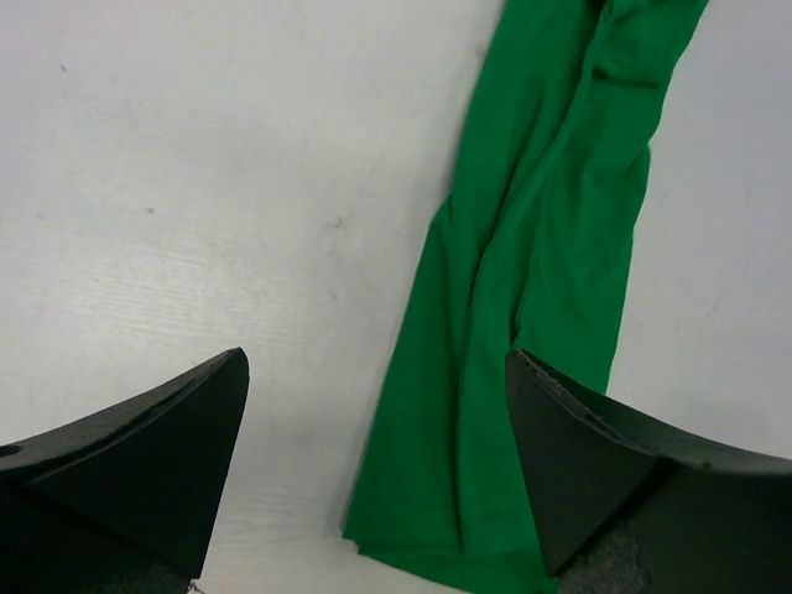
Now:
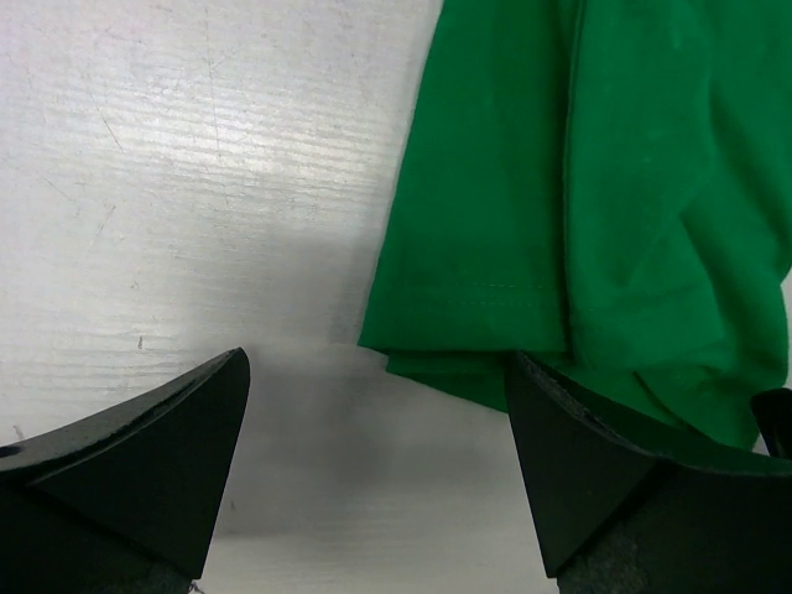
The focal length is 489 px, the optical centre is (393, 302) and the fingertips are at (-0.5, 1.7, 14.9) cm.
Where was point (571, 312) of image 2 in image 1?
[460, 522]
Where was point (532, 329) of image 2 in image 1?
[441, 531]
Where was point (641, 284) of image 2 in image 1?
[497, 504]
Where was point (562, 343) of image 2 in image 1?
[456, 539]
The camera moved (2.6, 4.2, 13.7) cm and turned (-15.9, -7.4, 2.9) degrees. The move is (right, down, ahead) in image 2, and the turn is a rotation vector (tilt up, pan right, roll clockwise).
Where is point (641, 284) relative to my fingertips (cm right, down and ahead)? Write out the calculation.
Same point in image 1: (497, 504)
Lens distortion: small
Without the rotation = (497, 504) rotated by (15.9, 7.4, -2.9) degrees = (562, 356)
Shift in x = 562 - 641 = -79 px
Pixels from centre = 562 - 393 = 169 px
Depth = (focal length * move right - pixels from centre * move ahead) / shift = (489 * 2.6 - 169 * 13.7) / (-79) = (1271.4 - 2315.3) / (-79) = -1043.9 / (-79) = 13.2 cm
Right of the camera = (x - centre x) * depth / focal length = (641 - 393) * 13.2 / 489 = 6.7 cm
Down from the camera = (y - centre y) * depth / focal length = (284 - 302) * 13.2 / 489 = -0.5 cm
From the fingertips = (right, down, depth) - fingertips = (6.7, -0.5, 13.2) - (-0.5, 1.7, 14.9) = (7.2, -2.2, -1.7) cm
Between the fingers? no
